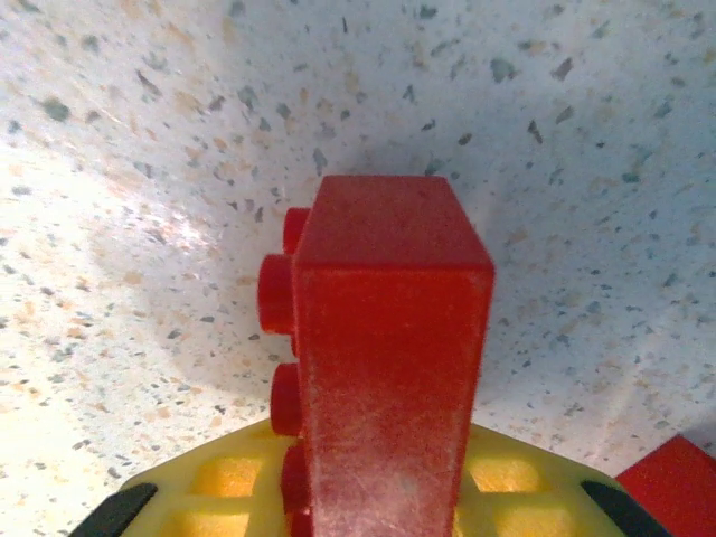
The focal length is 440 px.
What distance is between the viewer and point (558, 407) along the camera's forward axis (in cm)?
10.5

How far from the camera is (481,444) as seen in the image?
7.4 centimetres

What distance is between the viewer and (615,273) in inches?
3.46

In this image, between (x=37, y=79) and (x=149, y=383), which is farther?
(x=149, y=383)

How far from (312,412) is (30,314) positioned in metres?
0.069

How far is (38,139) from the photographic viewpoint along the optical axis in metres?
0.070

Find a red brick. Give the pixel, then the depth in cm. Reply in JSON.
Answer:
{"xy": [380, 336], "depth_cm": 4.7}

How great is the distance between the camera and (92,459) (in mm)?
106

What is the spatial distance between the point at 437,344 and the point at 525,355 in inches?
2.28

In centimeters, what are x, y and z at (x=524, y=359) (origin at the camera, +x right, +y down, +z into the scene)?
(3.7, 1.9, 9.8)

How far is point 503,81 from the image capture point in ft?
0.229

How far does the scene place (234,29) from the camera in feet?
0.212

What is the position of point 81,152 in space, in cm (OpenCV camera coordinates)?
(-4.6, -2.0, 7.2)

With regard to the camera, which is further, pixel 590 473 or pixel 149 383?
pixel 149 383

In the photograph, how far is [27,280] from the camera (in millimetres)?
82

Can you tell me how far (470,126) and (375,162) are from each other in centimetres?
1.7

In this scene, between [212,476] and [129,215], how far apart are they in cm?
4.7

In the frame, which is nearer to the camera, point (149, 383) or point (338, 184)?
point (338, 184)
